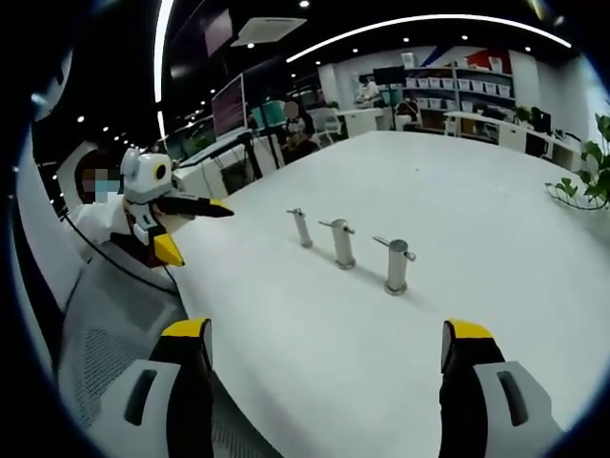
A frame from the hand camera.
> What's the camera's distance to the point at 182,300? Tell me briefly.
It's about 27.1 centimeters away.
> Check whether the distance from the camera to the point at 390,316 exceeds 14 centimeters.
Yes
> Work out how far the point at 188,243 is from the point at 306,115. Tell me briefly.
227.7 centimeters or so.
> The point at 311,96 is how far from the camera? Tell me briefly.
Its depth is about 466.0 centimeters.
> So which is further, the point at 306,115 or the point at 188,243? Tell me briefly.
Looks like the point at 306,115.
